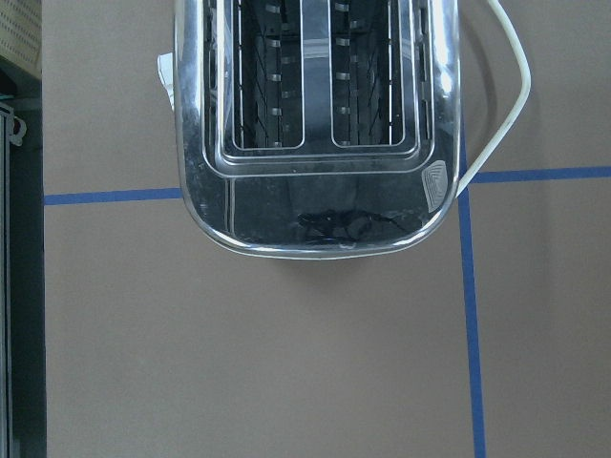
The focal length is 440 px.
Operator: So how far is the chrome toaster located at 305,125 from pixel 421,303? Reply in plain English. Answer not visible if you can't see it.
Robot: Pixel 421,303 lies at a distance from the chrome toaster located at 305,125 of about 0.238 m.
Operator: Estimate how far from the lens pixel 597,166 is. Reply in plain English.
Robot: The depth of pixel 597,166 is 0.406 m.
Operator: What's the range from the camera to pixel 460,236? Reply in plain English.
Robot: The camera sees pixel 460,236 at a depth of 0.409 m.
